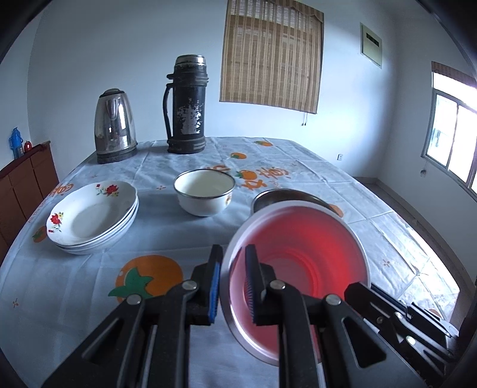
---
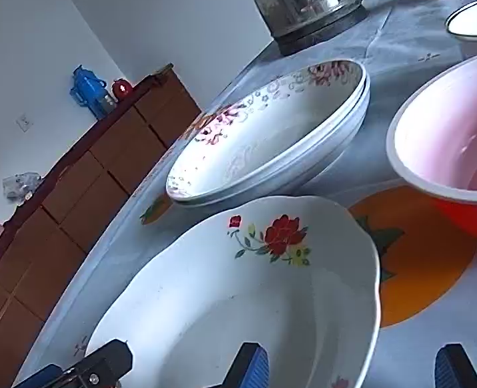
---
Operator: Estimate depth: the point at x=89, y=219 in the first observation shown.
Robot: 24.1 cm
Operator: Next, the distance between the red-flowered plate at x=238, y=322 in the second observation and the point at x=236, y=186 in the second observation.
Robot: 8.1 cm
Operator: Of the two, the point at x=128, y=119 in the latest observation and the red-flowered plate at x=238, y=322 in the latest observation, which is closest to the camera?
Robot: the red-flowered plate at x=238, y=322 in the latest observation
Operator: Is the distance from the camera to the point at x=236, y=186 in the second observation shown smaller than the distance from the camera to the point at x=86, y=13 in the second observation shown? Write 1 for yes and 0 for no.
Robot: 1
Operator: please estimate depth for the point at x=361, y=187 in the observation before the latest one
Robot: 46.8 cm
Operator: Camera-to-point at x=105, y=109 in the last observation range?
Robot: 247.7 cm
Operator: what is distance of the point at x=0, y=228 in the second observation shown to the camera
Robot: 189.3 cm
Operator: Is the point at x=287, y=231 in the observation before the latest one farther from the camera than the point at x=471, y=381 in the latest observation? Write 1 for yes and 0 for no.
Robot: 1
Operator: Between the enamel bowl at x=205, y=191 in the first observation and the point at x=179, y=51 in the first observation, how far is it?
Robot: 174.8 cm
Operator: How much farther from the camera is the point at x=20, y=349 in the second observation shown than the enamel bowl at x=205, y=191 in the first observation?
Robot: 122.8 cm
